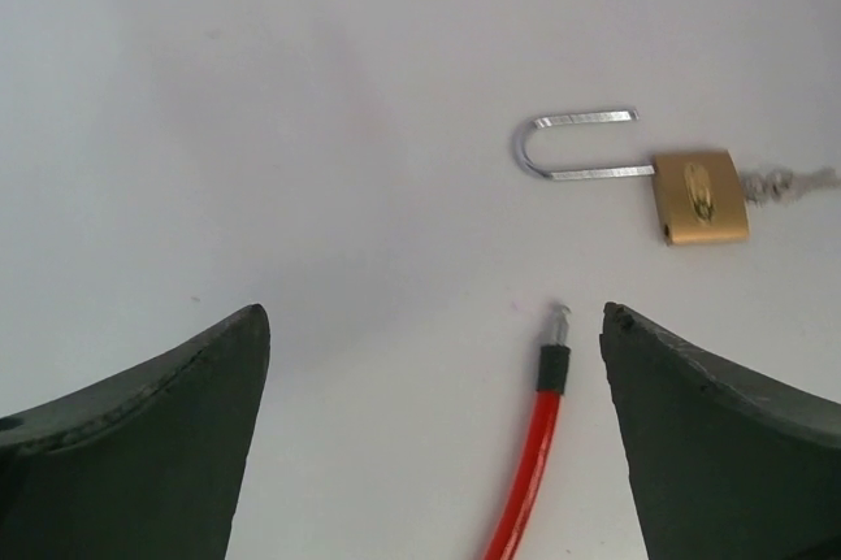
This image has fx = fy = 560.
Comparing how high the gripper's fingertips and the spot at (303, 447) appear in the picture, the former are higher.
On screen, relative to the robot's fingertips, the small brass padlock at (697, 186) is higher.
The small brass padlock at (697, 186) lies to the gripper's right.
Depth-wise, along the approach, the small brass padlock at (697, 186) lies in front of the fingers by 15.4cm.
